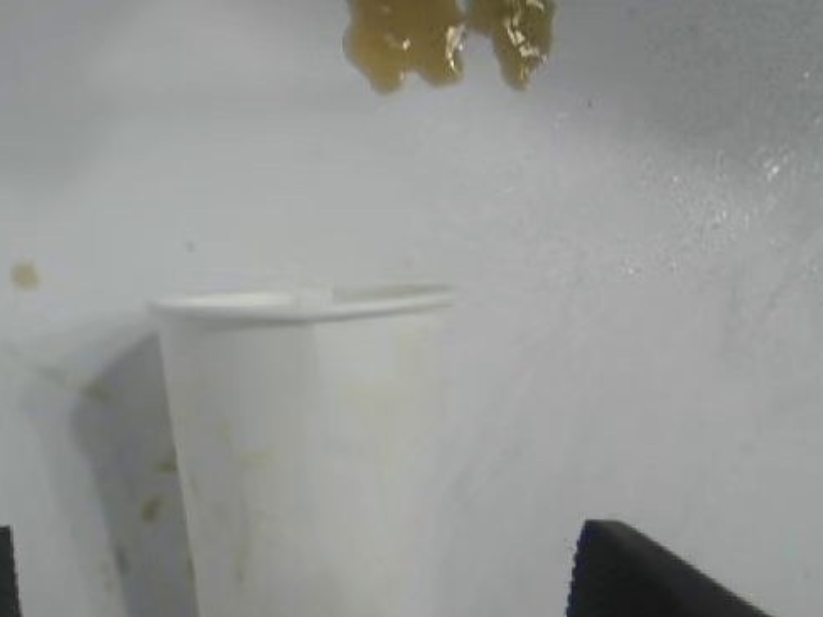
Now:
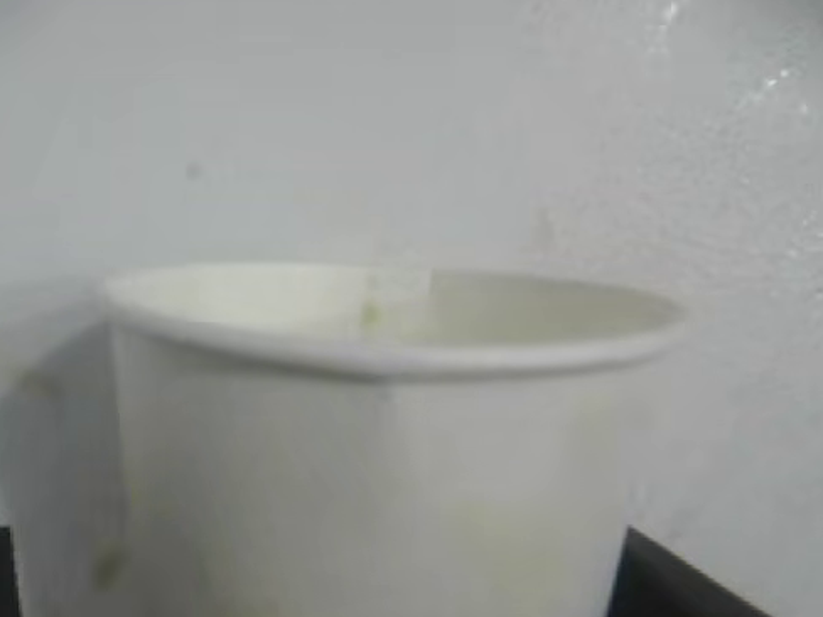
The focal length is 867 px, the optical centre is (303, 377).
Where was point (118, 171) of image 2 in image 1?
[133, 255]
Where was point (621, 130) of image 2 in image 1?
[444, 200]
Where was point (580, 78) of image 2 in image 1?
[415, 171]
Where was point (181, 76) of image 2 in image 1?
[166, 194]
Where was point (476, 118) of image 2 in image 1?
[353, 201]
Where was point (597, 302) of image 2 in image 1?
[444, 307]
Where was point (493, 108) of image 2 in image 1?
[362, 194]
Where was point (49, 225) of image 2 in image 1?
[92, 292]
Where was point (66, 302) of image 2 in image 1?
[107, 340]
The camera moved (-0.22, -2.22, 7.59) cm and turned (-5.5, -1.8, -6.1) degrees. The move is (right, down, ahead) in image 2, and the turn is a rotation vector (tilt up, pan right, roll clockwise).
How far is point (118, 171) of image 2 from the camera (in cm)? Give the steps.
Same point in image 1: (133, 255)
Lens distortion: small
Corrected for the turn = (133, 255) rotated by (5.5, 1.8, 6.1) degrees = (177, 153)
Disparity in x = 177 − 118 = 59 px
Pixels from centre = 177 − 303 = -126 px
Depth = (focal length × move right − pixels from centre × move ahead) / disparity = (867 × (-0.22) − (-126) × 7.59) / 59 = (-190.74 − (-956.34)) / 59 = 765.6 / 59 = 13.0 cm
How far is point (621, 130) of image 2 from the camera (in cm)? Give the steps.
Same point in image 1: (444, 200)
Lens distortion: small
Corrected for the turn = (444, 200) rotated by (5.5, 1.8, 6.1) degrees = (499, 128)
Disparity in x = 499 − 621 = -122 px
Pixels from centre = 499 − 303 = 196 px
Depth = (focal length × move right − pixels from centre × move ahead) / disparity = (867 × (-0.22) − 196 × 7.59) / (-122) = (-190.74 − 1487.64) / (-122) = -1678.38 / (-122) = 13.8 cm
